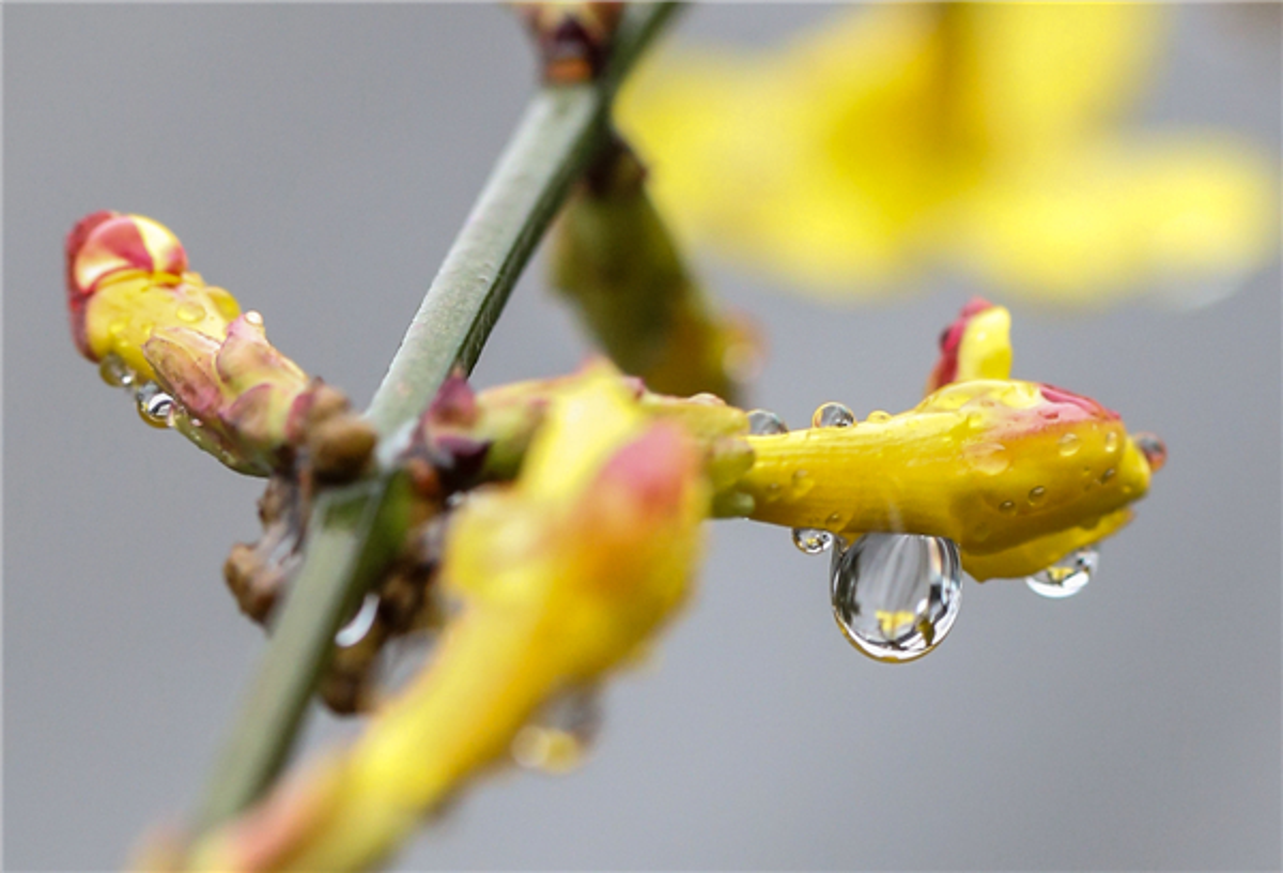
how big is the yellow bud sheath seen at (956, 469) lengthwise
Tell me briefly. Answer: Approximately 12 mm.
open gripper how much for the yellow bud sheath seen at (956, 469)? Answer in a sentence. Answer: It measures about 6 mm.
